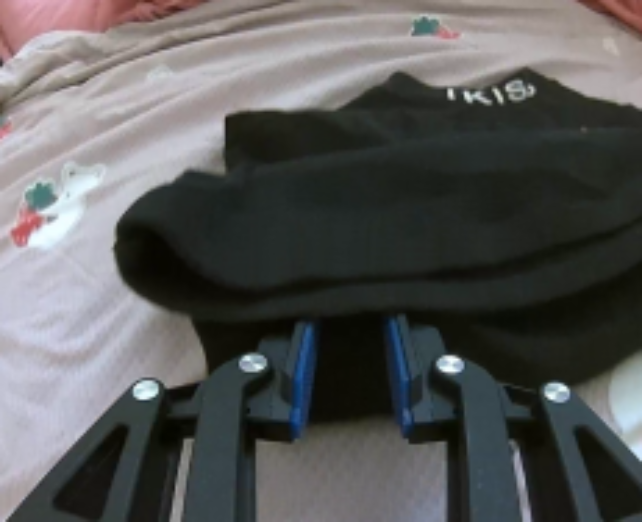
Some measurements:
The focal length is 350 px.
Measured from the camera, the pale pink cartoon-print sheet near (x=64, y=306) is 6.6 inches away.
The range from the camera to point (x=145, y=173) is 8.8 inches.
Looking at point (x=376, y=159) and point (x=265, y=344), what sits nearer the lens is point (x=265, y=344).
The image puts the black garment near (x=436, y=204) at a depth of 5.4 inches.
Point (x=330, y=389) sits 4.9 inches from the camera.
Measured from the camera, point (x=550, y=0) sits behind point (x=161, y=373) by 7.3 inches.
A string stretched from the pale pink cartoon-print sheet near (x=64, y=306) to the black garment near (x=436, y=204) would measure 8.2 inches.
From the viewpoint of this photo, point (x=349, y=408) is 4.9 inches away.
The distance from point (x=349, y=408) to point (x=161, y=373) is 3.3 inches.
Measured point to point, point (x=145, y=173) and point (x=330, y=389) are 7.7 inches apart.
